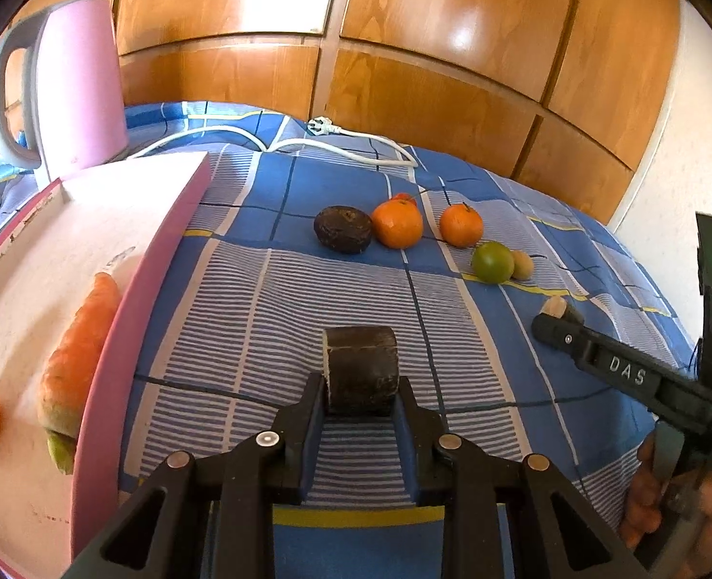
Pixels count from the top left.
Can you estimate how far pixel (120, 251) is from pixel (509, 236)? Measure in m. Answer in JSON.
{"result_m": 0.346}
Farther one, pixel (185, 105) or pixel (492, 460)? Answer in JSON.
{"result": "pixel (185, 105)"}
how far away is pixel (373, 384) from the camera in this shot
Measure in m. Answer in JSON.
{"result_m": 0.106}
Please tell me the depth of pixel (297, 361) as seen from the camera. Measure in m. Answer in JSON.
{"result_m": 0.128}
